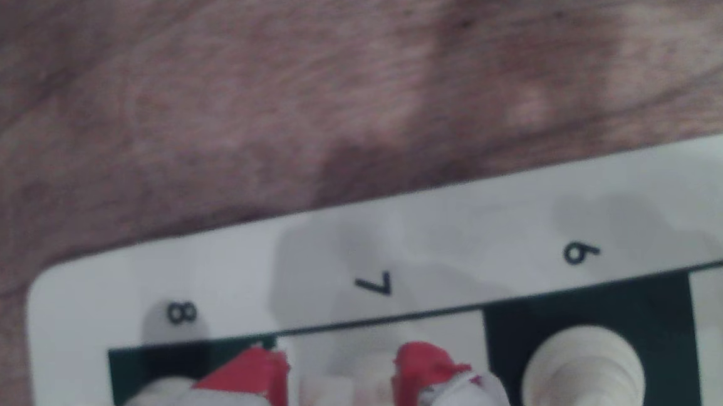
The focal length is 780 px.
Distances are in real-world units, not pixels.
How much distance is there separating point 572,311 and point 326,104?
0.060 meters

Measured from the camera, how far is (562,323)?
0.128 meters

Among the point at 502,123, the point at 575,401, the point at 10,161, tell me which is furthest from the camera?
the point at 10,161

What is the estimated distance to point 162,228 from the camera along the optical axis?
0.499 feet

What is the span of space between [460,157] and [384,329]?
0.034 m

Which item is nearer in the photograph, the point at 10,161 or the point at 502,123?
the point at 502,123

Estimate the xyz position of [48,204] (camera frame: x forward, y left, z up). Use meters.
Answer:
(0.161, 0.069, 0.000)

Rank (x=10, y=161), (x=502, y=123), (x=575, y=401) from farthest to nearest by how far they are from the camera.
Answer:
(x=10, y=161), (x=502, y=123), (x=575, y=401)

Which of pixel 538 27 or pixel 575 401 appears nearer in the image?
pixel 575 401

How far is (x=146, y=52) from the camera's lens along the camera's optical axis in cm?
16.0

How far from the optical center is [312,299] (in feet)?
0.462

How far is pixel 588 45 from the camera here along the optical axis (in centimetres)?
13.5

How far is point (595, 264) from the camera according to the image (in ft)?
0.421

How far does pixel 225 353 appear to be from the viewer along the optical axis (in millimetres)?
143

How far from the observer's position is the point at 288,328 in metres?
0.141

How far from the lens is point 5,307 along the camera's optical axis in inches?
6.30

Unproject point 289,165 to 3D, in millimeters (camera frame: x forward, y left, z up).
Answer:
(147, 14, 7)

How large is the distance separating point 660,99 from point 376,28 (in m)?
0.056

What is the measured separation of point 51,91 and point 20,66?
14 mm

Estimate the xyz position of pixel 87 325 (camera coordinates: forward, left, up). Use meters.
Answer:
(0.152, 0.057, -0.026)

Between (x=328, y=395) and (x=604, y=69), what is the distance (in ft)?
0.256

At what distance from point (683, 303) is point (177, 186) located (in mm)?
100

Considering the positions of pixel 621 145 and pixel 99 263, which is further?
pixel 99 263
